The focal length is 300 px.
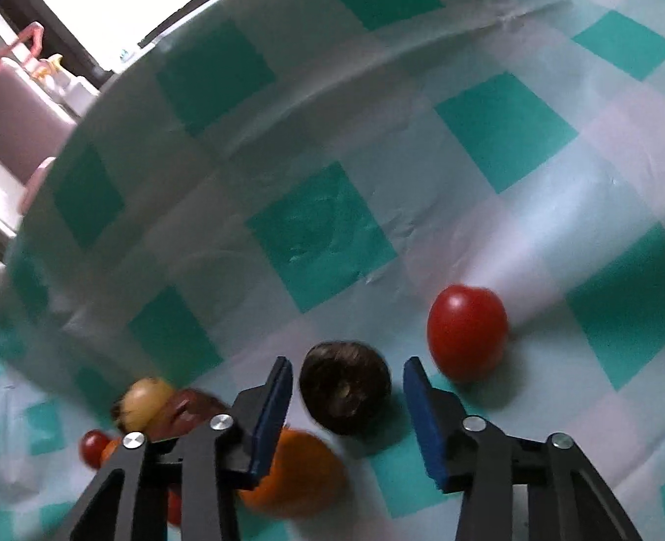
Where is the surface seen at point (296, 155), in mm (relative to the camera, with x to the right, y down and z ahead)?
(-18, -56, 140)

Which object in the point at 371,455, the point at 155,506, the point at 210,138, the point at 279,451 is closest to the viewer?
the point at 155,506

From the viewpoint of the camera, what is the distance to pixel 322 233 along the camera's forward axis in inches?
5.66

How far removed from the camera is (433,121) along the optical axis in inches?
5.13

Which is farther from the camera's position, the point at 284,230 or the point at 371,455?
the point at 284,230

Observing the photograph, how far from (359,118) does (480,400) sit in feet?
0.466

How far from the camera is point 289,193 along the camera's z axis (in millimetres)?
143

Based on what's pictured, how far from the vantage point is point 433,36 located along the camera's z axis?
12.3 cm

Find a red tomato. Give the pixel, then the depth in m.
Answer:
(467, 331), 0.100 m

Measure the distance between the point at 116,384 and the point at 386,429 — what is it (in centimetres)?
19.5

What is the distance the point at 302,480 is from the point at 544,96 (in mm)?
208

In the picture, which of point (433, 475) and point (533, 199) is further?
point (533, 199)

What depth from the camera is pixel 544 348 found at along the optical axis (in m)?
0.104

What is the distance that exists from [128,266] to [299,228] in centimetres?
11.1

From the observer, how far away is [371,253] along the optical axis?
140 millimetres

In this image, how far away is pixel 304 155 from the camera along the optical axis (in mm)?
140

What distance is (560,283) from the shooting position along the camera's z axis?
98mm

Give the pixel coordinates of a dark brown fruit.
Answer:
[344,394]

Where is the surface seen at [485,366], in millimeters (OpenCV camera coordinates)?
(58, 36, 100)

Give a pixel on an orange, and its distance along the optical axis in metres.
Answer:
(292, 476), 0.092 metres
